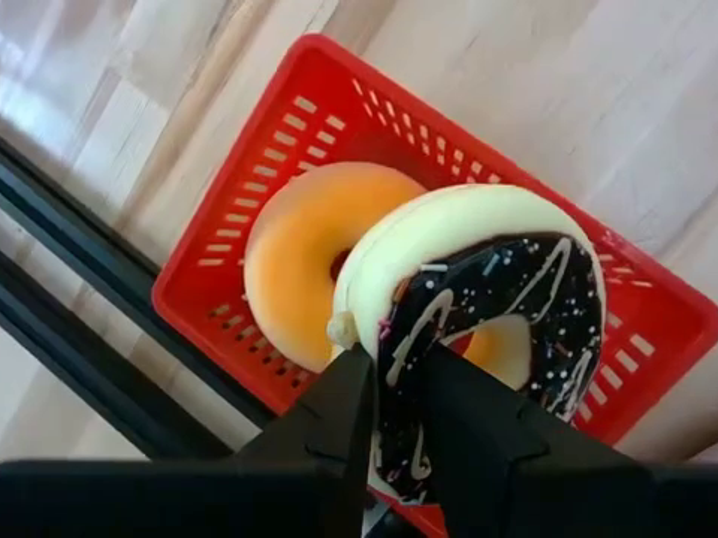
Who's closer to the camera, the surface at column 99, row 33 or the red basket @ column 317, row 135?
the red basket @ column 317, row 135
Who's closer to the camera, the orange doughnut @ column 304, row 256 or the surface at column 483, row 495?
the surface at column 483, row 495
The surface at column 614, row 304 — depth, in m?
~0.158 metres
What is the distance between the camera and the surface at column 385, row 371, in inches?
~3.7 inches
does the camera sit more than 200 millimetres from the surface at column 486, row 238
no
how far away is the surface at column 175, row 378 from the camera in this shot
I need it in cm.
~24.8 centimetres
